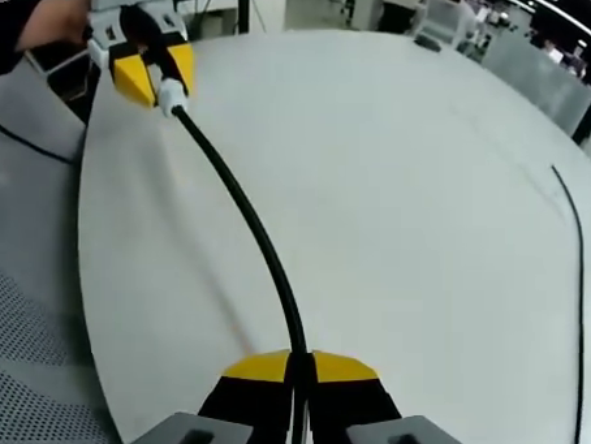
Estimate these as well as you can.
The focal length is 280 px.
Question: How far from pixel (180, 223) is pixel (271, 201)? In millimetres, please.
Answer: ~81 mm

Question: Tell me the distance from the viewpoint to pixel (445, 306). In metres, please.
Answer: ~0.192 m

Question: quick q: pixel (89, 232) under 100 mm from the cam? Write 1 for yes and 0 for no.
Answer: 0

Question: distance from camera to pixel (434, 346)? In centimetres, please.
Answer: ~17.1 cm

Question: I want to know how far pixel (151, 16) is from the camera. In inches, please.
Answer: ~6.7 in

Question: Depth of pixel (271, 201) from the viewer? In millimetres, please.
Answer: ~240 mm

